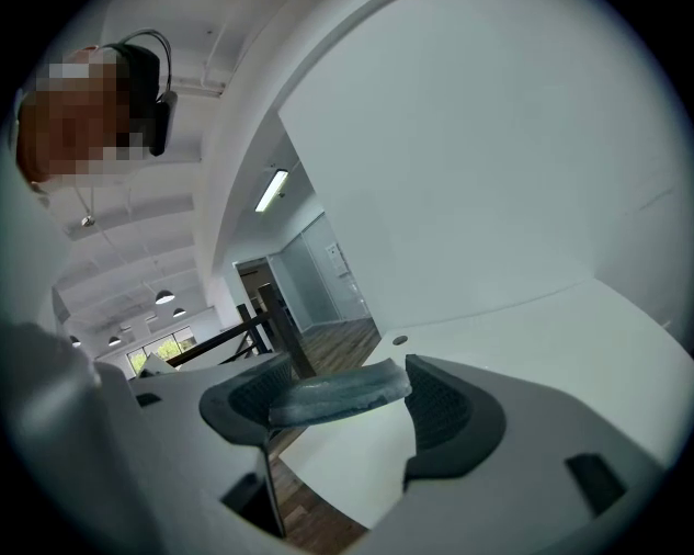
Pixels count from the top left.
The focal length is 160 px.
Comparing how far pixel x=238, y=262 and pixel x=479, y=231 are from the camera, the farther is pixel x=238, y=262.
The distance between the lens and pixel x=250, y=223 is 389.6 centimeters.
The camera depth at pixel x=433, y=145 is 42.7 centimeters.
Along the optical axis, pixel x=393, y=280 is offset behind pixel x=433, y=262 by 12.2 centimeters.
The distance between the lens and pixel x=198, y=333 is 498.5 centimeters.
As the crow flies, pixel x=198, y=333 to pixel x=433, y=145 is 806.9 centimeters.
